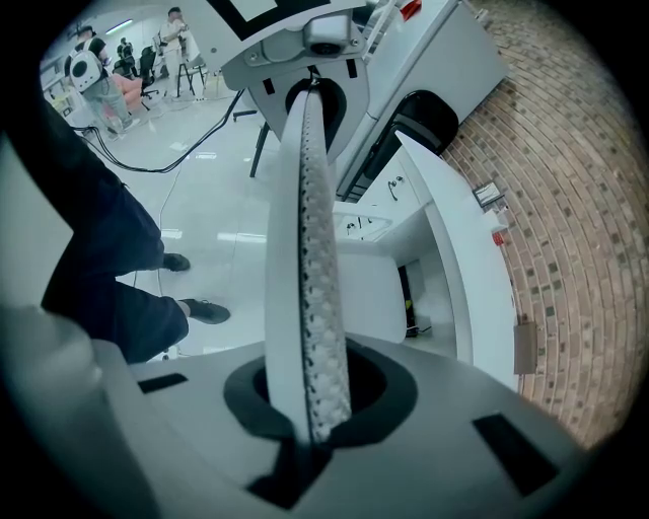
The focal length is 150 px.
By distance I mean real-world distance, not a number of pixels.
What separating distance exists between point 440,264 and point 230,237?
123.2 centimetres

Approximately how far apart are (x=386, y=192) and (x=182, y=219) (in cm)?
120.6

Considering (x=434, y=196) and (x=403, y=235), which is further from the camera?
(x=403, y=235)

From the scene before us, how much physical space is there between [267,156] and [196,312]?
4.227ft

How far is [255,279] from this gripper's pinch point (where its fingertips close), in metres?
0.79

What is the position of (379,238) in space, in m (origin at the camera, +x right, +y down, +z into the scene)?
(0.261, -0.084, 0.676)

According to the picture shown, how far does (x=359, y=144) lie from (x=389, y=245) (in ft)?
2.11

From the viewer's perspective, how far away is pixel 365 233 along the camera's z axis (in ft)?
2.52

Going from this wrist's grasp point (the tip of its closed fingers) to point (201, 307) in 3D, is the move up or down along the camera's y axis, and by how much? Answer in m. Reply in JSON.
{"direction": "down", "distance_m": 0.186}

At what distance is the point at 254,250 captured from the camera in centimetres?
85.5

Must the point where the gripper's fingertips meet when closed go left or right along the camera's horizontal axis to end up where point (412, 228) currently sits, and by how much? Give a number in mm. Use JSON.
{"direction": "right", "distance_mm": 380}

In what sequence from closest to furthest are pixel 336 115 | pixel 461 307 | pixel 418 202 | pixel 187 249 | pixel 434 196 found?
pixel 336 115
pixel 461 307
pixel 434 196
pixel 418 202
pixel 187 249

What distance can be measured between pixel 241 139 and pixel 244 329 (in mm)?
1631

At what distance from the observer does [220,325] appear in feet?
2.16

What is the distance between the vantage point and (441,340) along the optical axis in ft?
2.06

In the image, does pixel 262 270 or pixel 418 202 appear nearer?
pixel 418 202

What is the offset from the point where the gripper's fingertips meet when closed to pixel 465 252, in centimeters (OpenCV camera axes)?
(39.1, -6.4, 21.6)

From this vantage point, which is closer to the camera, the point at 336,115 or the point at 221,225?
the point at 336,115

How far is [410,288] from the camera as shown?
1012 mm

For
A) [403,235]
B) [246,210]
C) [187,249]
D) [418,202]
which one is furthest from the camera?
[246,210]

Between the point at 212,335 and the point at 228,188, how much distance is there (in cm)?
95.4

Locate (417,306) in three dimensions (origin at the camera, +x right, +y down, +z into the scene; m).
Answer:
(0.643, 0.339, 0.921)

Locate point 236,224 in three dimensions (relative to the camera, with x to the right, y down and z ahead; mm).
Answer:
(-540, -204, 876)

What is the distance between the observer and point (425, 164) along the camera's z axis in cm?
44.6

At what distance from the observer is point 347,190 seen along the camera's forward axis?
107.0 centimetres

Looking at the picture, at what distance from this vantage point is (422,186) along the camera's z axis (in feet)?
1.48

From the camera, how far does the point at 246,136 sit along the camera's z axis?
1.20 meters
